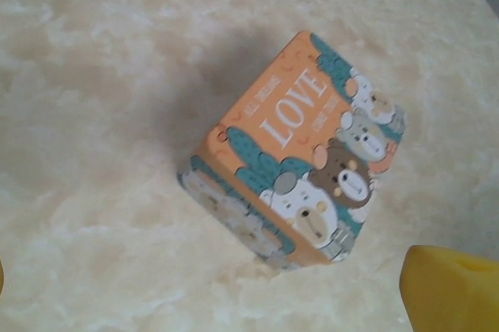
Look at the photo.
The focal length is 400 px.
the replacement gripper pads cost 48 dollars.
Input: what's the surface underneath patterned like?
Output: it has a cream and beige marbled pattern.
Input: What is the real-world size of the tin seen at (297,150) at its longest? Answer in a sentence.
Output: The object referred to as the tin seen at (297,150) is roughly 181 millimetres long.
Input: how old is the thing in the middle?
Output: i can't tell how old it is from a photo.
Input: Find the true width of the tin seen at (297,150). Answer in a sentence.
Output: The real-world width of the tin seen at (297,150) is close to 127 millimetres.
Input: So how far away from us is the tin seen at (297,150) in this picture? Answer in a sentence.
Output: From where the picture was taken, the tin seen at (297,150) is about 301 millimetres away.
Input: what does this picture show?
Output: it shows an orange box with cartoon bears and the word love on it, sitting on a pale mottled surface with yellow gripper parts at the edges.
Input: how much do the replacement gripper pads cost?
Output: they cost 48 dollars.
